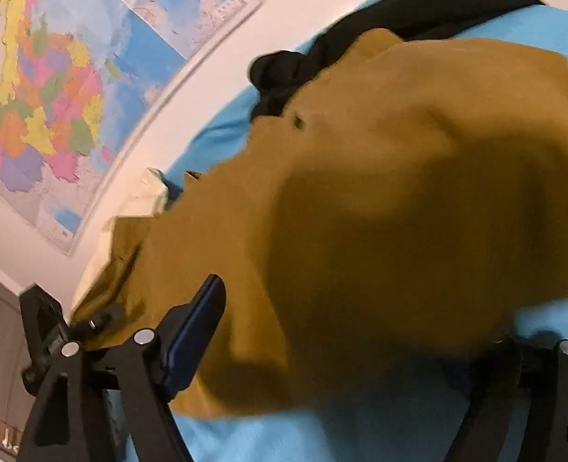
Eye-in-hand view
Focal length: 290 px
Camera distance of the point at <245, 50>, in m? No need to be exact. It's roughly 0.39 metres from the lens.
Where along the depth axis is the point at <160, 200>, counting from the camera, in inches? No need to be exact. The point at <160, 200> sits about 18 inches away.
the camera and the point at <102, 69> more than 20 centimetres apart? Yes
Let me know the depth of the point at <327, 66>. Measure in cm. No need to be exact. About 28 centimetres from the camera.
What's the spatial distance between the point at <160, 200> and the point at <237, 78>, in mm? 241 millimetres or so.
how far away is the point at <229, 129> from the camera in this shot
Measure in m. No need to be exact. I'd estimate 0.46 metres.
